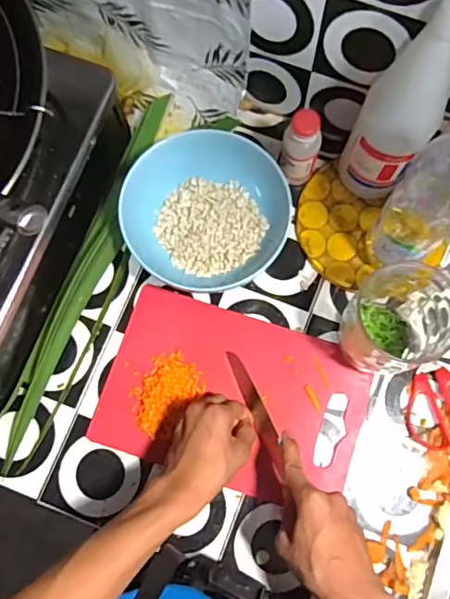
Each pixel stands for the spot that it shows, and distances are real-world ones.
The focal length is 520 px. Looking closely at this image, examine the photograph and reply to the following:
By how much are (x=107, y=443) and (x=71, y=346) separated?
0.12 m

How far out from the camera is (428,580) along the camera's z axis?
496 mm

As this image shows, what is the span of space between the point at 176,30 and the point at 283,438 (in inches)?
17.43

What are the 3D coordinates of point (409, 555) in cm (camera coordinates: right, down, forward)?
(18.9, 26.3, 51.0)

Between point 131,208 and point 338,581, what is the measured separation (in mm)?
408

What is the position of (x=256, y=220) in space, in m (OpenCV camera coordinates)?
(0.035, -0.087, 0.578)

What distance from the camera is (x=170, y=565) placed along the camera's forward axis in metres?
0.45

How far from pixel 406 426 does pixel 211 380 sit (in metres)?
0.22

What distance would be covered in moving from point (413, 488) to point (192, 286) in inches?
12.52

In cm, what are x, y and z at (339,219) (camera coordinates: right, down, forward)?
(13.2, -9.0, 59.4)

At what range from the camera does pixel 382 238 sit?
20.40 inches

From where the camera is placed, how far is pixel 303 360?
1.840ft

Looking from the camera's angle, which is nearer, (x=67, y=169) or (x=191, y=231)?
(x=67, y=169)

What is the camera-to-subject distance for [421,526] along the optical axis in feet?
1.69

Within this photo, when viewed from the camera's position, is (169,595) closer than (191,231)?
Yes

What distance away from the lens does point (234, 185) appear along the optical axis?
59.2 cm

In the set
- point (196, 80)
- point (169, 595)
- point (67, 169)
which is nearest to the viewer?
point (169, 595)

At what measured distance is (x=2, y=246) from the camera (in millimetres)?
481

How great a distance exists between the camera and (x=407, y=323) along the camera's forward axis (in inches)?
21.75

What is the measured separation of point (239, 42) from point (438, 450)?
1.555 feet

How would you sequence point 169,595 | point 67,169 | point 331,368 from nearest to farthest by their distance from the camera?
point 169,595 → point 67,169 → point 331,368

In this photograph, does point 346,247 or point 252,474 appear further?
point 346,247

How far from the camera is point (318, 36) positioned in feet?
1.64
